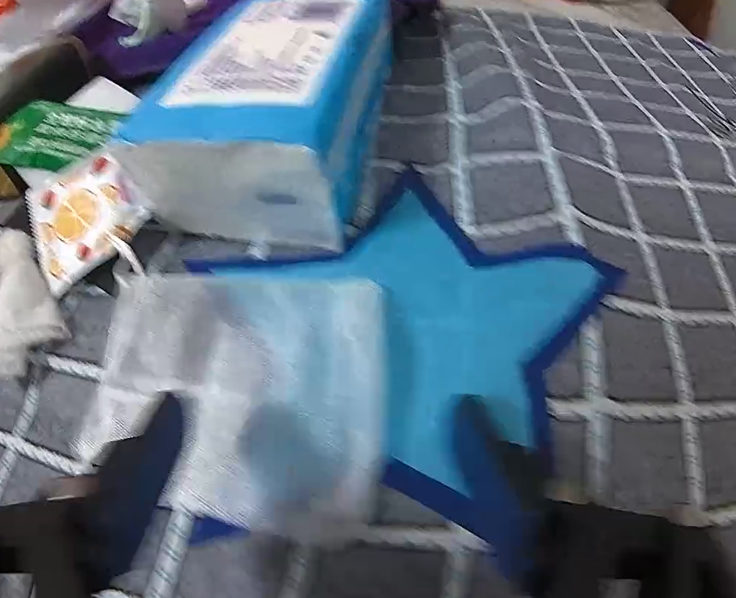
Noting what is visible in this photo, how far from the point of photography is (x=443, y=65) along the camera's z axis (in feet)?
0.866

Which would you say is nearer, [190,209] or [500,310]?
[500,310]

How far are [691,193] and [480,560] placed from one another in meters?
0.198

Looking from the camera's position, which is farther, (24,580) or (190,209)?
(190,209)

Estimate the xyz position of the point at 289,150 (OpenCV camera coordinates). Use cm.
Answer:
(-2.5, -4.9, 14.1)

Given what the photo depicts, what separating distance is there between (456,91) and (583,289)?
5.89 inches

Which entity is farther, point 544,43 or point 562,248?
point 544,43

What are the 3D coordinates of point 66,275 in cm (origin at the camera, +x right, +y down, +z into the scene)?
(-13.3, -0.9, 16.9)

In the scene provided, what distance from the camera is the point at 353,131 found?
7.03 inches

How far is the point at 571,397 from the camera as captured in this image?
5.17 inches

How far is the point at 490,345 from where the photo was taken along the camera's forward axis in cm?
14.6

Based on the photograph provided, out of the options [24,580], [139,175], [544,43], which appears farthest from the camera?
[544,43]

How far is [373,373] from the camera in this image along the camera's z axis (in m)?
0.147

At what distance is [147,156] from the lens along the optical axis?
15.2cm

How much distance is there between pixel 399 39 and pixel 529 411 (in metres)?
0.279

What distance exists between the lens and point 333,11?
194 mm

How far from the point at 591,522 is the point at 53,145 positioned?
27.1cm

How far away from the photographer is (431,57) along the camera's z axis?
10.80 inches

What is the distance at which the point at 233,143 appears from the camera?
0.142 metres

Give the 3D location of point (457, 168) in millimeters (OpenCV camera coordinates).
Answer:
(43, -60, 203)

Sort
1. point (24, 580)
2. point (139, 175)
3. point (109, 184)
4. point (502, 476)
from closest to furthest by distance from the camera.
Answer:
1. point (502, 476)
2. point (24, 580)
3. point (139, 175)
4. point (109, 184)

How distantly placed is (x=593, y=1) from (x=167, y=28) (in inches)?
16.69

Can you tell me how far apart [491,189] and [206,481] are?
16.2 cm
